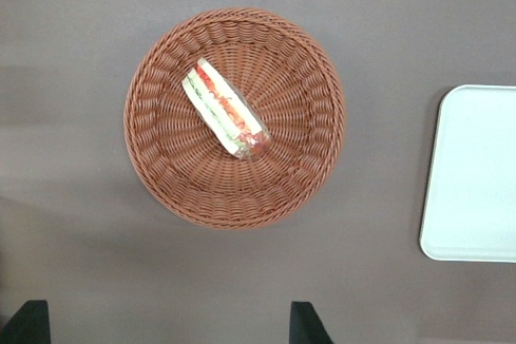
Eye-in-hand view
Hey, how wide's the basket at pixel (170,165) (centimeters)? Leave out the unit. 29
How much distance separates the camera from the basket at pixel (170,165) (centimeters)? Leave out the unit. 60
